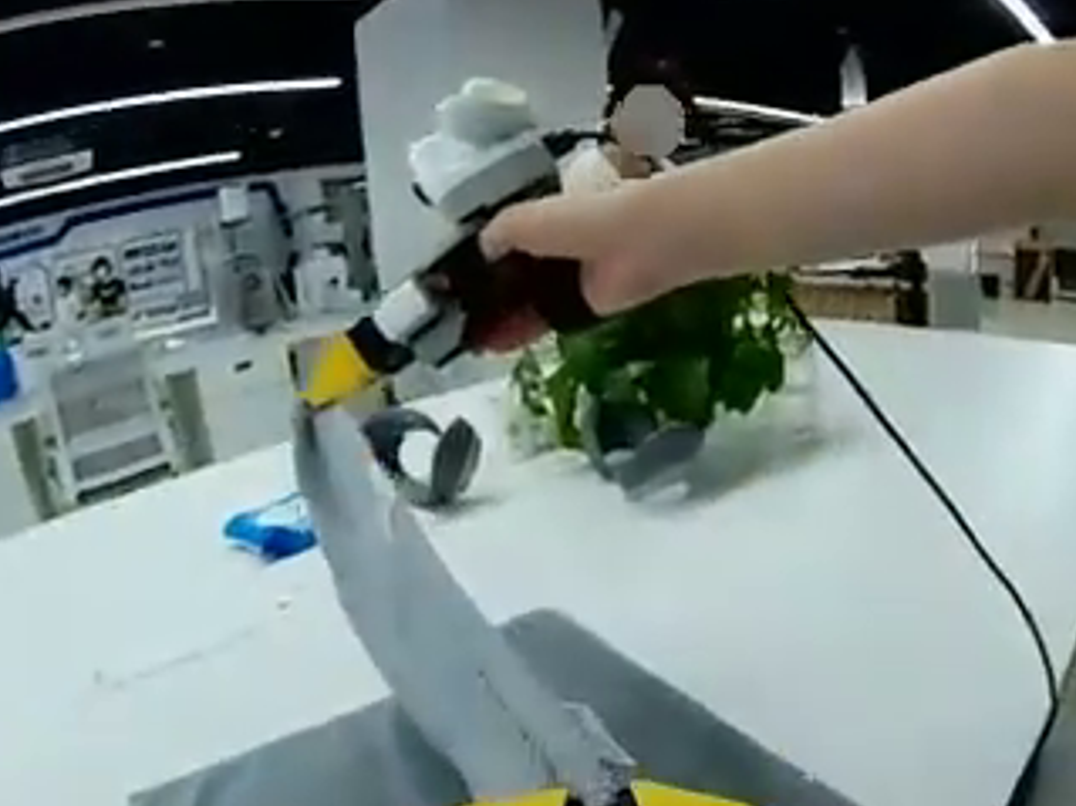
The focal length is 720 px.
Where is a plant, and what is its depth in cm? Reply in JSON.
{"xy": [699, 352], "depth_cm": 83.6}
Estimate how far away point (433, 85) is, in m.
3.26
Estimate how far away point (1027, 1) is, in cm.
342.9
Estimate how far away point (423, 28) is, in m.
3.18
